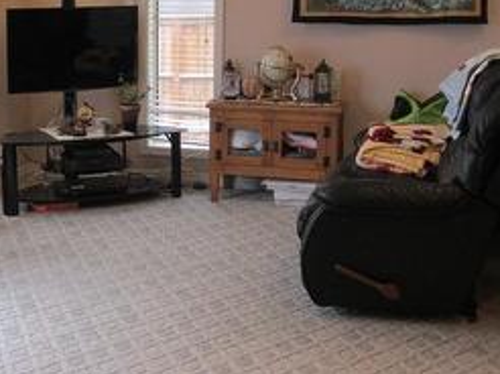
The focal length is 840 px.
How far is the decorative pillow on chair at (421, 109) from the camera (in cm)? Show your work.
Edge pixels: (391, 106), (445, 108)
True size: about 31.1 cm
Apparent size = sqrt((445 - 391)^2 + (108 - 106)^2) = 54 px
Distance from the camera = focal length * true size / apparent size = 840 * 31.1 / 54 = 483.8 cm
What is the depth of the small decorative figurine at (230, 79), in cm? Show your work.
Edge pixels: (231, 59), (230, 99)
True size: about 26.2 cm
Apparent size = sqrt((231 - 230)^2 + (99 - 59)^2) = 40 px
Distance from the camera = focal length * true size / apparent size = 840 * 26.2 / 40 = 550.2 cm
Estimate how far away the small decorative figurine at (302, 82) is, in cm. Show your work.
Edge pixels: (300, 66), (300, 101)
True size: about 22.7 cm
Apparent size = 101 - 66 = 35 px
Distance from the camera = focal length * true size / apparent size = 840 * 22.7 / 35 = 544.8 cm
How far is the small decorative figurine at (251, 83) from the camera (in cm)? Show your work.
Edge pixels: (254, 63), (260, 98)
True size: about 23.6 cm
Apparent size = sqrt((260 - 254)^2 + (98 - 63)^2) = 36 px
Distance from the camera = focal length * true size / apparent size = 840 * 23.6 / 36 = 550.7 cm
